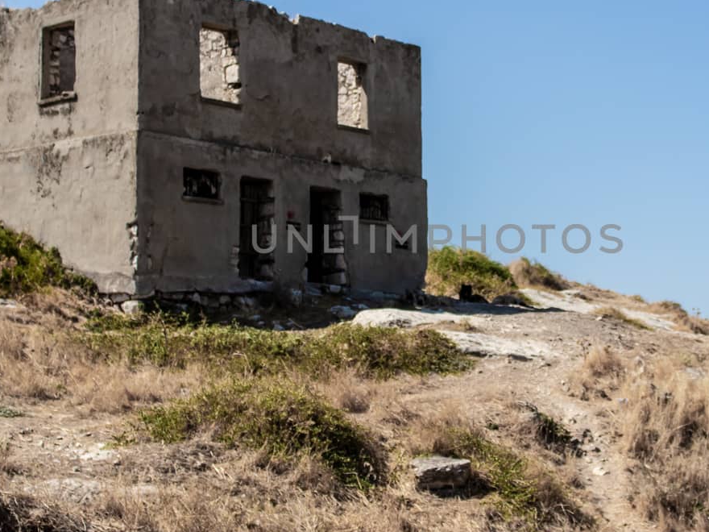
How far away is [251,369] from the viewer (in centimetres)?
1497

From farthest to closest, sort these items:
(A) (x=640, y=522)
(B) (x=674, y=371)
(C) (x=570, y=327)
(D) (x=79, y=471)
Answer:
(C) (x=570, y=327)
(B) (x=674, y=371)
(A) (x=640, y=522)
(D) (x=79, y=471)

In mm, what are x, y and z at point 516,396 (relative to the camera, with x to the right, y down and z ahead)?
(2042, 1637, 14748)

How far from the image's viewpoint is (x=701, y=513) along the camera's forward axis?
1212 cm

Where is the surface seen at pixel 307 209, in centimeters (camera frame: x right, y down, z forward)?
(-88, -106, 2234)

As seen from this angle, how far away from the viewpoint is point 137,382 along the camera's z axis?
1347 cm

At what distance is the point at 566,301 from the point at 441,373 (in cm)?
1326

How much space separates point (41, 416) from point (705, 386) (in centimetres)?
772

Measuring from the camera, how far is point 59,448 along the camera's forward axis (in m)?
10.8

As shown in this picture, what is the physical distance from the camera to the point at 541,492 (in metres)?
11.7

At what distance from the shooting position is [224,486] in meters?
10.2

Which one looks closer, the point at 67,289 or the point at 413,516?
the point at 413,516

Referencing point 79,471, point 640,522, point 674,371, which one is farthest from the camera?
point 674,371

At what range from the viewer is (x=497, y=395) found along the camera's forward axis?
1448 centimetres

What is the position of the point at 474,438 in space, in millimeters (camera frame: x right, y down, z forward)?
(1279, 1835, 12557)

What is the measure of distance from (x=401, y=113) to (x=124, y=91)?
6569 millimetres

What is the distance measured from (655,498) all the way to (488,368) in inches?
175

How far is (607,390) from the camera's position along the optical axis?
590 inches

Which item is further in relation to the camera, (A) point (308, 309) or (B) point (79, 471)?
(A) point (308, 309)

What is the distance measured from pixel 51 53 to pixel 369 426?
39.8ft

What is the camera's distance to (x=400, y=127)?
24.5 m

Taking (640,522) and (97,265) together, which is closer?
(640,522)

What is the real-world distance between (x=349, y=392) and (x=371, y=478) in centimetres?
249
